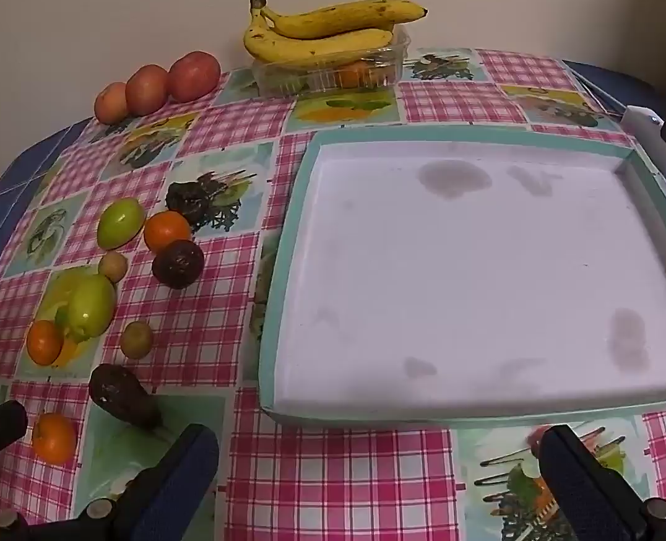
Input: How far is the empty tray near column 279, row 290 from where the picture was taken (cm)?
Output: about 21.5 cm
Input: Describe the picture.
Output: A white tray with a pale green rim sits on a checked tablecloth, with various fruits to its left and bananas in a clear container behind it.
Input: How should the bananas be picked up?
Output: Gently, to avoid bruising them.
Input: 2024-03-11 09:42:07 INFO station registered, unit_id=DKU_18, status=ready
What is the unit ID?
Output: DKU_18
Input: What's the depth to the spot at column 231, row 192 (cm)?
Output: about 32.6 cm
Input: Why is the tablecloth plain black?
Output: It isn't; it has pink and white checks with food pictures.
